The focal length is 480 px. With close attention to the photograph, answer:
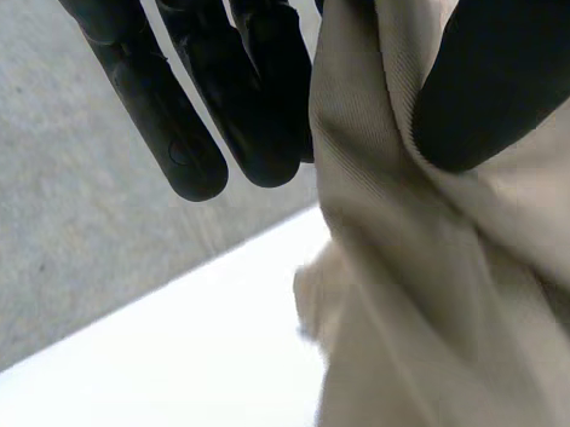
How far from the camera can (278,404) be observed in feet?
1.224

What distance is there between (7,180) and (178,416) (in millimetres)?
395

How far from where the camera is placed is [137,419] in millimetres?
428

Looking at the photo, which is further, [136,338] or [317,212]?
[317,212]

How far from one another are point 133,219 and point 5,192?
0.157 meters

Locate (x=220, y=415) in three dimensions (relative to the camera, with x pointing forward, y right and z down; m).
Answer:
(0.389, -0.050, 0.160)

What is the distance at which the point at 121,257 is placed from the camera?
0.692m

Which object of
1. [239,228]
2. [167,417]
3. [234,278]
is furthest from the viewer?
[239,228]

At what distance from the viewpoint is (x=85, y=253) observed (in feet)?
2.204

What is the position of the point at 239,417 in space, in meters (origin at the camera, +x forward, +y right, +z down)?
(0.379, -0.035, 0.158)

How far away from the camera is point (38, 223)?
25.27 inches

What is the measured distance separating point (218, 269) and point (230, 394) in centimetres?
30.3

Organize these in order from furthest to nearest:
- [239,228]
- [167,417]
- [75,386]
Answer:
[239,228], [75,386], [167,417]

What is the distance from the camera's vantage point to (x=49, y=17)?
0.613 metres

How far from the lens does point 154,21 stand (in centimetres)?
66.3

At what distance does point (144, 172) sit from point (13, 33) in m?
0.230

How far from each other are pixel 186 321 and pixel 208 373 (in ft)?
0.427

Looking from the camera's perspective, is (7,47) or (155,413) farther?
(7,47)

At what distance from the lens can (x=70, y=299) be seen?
672 millimetres

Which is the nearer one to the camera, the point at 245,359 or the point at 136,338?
the point at 245,359

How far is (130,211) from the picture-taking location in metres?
0.688

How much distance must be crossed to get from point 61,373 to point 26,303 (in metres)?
0.130

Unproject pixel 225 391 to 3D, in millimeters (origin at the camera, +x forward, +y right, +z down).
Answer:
(416, -50, 151)
